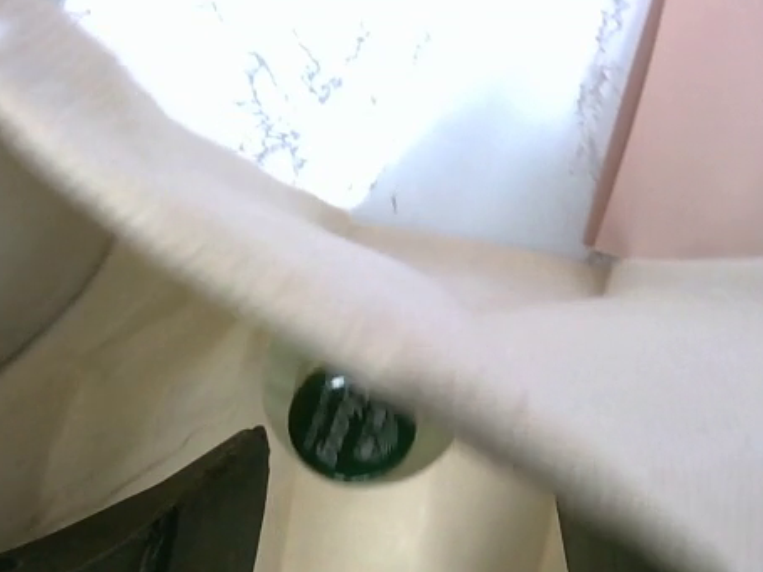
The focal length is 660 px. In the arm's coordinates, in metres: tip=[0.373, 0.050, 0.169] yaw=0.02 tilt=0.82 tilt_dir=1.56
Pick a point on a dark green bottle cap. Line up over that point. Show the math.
Dark green bottle cap: at (347, 435)
Where the gripper would land: (407, 445)
Error right in the image ≈ -0.012 m
Error up in the image ≈ 0.005 m
Image right, in the arm's axes = (cos(yaw), sin(yaw)) = (cos(0.02), sin(0.02)) = (1.000, 0.020)
Image up, in the arm's axes = (-sin(yaw), cos(yaw)) = (-0.020, 1.000)
Move = error right * image right + error up * image up = -0.012 * (1.000, 0.020) + 0.005 * (-0.020, 1.000) = (-0.012, 0.005) m
Target = tip + move = (0.373, 0.050) + (-0.012, 0.005) = (0.361, 0.055) m
Length of the move = sqrt((-0.012)^2 + 0.005^2) = 0.013 m
Already lined up (within 0.02 m)? 0.013 < 0.02, so yes
